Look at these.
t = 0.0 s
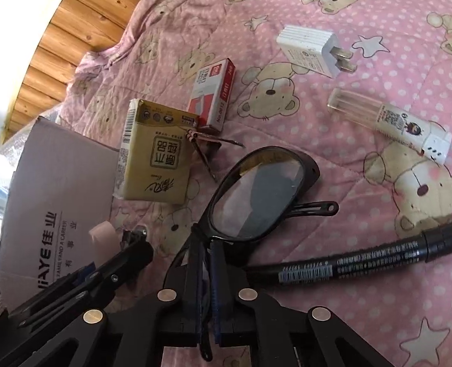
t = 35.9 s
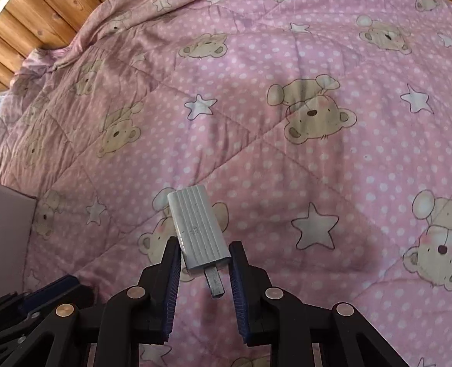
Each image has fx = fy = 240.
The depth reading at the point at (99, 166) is 20.7 centimetres.
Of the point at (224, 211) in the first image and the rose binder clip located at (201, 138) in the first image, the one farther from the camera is the rose binder clip located at (201, 138) in the first image.
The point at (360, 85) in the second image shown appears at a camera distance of 15.0 centimetres.
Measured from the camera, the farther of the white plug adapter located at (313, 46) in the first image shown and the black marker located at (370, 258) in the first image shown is the white plug adapter.
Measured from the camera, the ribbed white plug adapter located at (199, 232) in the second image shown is 11.2 centimetres away.
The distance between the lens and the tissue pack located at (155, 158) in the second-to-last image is 16.4 centimetres.
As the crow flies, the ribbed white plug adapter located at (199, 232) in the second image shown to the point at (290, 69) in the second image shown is 14.8 centimetres.
